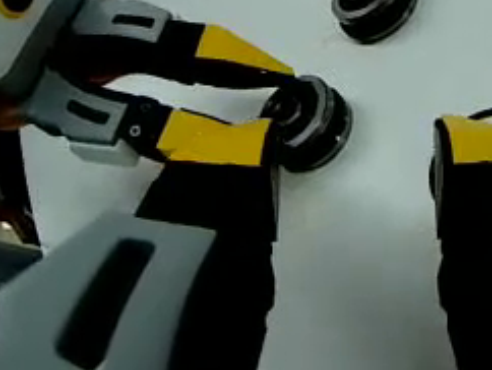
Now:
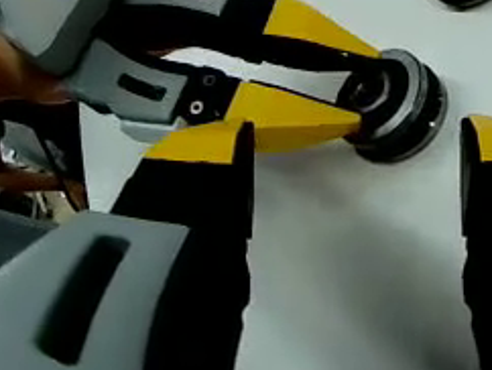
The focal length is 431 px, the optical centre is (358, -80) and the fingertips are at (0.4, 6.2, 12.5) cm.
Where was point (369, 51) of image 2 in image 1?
[286, 70]
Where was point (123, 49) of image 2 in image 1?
[70, 78]
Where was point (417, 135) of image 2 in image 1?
[325, 147]
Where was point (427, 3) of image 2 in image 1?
[336, 37]
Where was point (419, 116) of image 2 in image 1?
[326, 130]
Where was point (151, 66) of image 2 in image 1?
[95, 93]
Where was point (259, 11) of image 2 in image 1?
[190, 38]
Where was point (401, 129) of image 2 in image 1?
[310, 141]
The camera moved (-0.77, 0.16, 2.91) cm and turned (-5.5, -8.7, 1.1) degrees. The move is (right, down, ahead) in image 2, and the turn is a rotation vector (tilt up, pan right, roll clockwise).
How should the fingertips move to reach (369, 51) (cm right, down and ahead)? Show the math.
Same point in image 1: (286, 70)
Lens distortion: too large to triangulate
Estimated depth ≈ 15.6 cm
Right of the camera ≈ 0.4 cm
Down from the camera ≈ 4.9 cm
From the fingertips = (right, down, depth) − fingertips = (0.4, 4.9, 15.6) − (0.4, 6.2, 12.5) = (0.0, -1.3, 3.1) cm
Between the fingers? no
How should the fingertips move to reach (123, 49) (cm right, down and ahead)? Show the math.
Same point in image 1: (70, 78)
Lens distortion: too large to triangulate
Estimated depth ≈ 16.4 cm
Right of the camera ≈ -10.4 cm
Down from the camera ≈ 5.7 cm
From the fingertips = (right, down, depth) − fingertips = (-10.4, 5.7, 16.4) − (0.4, 6.2, 12.5) = (-10.8, -0.5, 3.9) cm
Between the fingers? no
